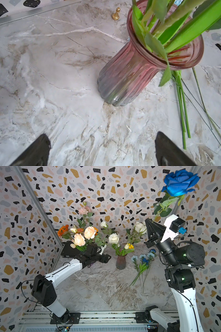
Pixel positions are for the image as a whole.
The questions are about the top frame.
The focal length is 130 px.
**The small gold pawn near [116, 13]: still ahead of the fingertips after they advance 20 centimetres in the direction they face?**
Yep.

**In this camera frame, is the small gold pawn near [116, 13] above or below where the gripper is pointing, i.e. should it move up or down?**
Go up to aim at the small gold pawn near [116, 13].

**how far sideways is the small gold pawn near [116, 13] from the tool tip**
4.7 centimetres right, approximately.

